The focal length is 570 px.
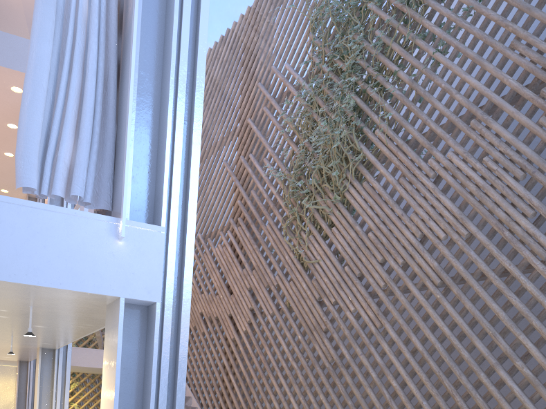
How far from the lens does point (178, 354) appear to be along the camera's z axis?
1.24 metres

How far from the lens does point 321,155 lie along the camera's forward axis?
12.5 ft

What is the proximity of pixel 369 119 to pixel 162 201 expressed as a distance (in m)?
2.83

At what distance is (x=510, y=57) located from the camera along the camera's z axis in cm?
289

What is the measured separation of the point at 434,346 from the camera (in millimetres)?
2720

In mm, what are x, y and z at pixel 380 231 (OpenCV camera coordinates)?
(587, 149, 3289)

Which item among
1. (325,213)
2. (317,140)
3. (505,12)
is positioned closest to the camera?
(505,12)

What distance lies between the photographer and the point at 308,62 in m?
4.11

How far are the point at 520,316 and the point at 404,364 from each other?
66 centimetres

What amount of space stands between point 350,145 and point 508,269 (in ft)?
4.76

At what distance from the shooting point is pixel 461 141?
120 inches

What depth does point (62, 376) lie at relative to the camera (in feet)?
9.23

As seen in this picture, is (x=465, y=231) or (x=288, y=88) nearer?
(x=465, y=231)

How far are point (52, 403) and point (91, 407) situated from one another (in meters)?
4.02

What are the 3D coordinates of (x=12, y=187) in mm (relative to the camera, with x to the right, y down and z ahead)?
(-2023, -128, 4682)

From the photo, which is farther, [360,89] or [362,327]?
[360,89]

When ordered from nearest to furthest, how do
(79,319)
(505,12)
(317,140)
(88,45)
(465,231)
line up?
(88,45) → (79,319) → (465,231) → (505,12) → (317,140)

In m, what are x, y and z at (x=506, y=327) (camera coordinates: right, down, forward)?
(1.02, 0.52, 2.50)

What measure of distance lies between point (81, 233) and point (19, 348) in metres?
2.13

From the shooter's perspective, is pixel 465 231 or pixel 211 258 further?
pixel 211 258

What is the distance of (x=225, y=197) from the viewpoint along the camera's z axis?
5.08 m

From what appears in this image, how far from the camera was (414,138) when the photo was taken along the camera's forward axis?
11.0ft

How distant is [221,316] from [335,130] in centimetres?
165
